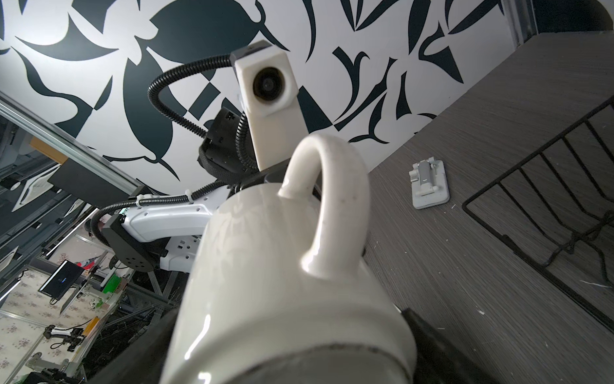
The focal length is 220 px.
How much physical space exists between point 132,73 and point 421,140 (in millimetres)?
732

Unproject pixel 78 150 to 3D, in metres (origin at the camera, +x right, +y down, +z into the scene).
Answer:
(-0.621, -0.105, 0.555)

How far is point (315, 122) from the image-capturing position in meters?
0.636

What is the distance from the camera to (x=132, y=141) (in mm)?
576

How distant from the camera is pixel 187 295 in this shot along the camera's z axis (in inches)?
2.69

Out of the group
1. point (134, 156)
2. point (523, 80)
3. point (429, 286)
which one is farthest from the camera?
point (134, 156)

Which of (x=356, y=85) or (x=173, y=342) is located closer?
(x=173, y=342)

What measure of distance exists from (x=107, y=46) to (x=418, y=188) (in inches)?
29.65

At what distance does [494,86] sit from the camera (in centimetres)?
53.6

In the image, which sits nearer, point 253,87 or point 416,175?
point 253,87

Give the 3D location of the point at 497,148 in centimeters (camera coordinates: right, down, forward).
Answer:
(36.1, -7.7, 44.6)

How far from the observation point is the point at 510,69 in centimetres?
53.2

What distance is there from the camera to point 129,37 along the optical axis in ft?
1.541

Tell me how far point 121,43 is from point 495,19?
887mm

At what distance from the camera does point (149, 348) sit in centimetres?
6.2

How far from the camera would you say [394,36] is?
56.3 cm

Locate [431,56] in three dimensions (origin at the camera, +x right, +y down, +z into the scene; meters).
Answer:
(0.319, -0.329, 0.597)

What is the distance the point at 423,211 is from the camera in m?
0.473

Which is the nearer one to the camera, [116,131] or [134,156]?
[116,131]

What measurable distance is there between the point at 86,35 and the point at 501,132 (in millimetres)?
891

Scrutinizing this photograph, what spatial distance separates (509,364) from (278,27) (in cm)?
67.4

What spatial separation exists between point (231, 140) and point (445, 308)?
1.263 ft

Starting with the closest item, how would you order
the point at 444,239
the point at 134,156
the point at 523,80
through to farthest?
1. the point at 444,239
2. the point at 523,80
3. the point at 134,156
